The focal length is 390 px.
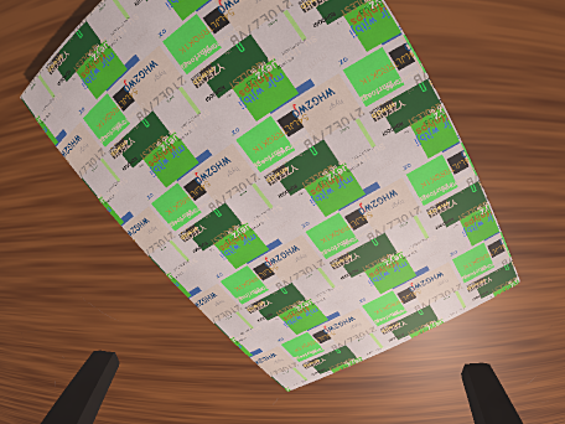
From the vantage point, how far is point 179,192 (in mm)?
190

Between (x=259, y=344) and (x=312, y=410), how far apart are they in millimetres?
94

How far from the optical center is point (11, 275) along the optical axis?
24.3cm

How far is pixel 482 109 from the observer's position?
17.0cm

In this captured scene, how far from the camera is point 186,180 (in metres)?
0.19

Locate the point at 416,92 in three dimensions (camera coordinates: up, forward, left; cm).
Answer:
(5.3, 15.8, -5.7)

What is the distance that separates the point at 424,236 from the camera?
189 mm

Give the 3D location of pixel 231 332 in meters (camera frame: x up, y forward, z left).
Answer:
(-0.072, 0.228, 0.032)

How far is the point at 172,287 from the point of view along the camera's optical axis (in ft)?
0.76

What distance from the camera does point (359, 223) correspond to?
18.9 centimetres

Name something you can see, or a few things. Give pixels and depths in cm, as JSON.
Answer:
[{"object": "book", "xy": [275, 153], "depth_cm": 17.7}]

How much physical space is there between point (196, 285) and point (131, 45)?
129 millimetres

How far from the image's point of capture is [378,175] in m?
0.18
